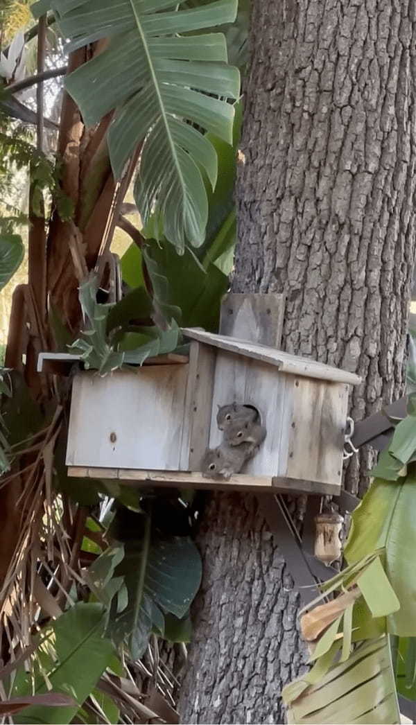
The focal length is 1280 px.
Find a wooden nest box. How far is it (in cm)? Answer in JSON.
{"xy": [186, 415], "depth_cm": 213.6}
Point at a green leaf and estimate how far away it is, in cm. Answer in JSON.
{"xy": [155, 583], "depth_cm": 236.1}
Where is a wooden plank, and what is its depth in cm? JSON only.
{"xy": [195, 481], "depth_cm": 211.3}
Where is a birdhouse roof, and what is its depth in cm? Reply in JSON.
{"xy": [273, 357], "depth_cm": 205.8}
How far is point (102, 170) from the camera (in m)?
2.562
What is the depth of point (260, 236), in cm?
238.0
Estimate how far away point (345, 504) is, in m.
2.235
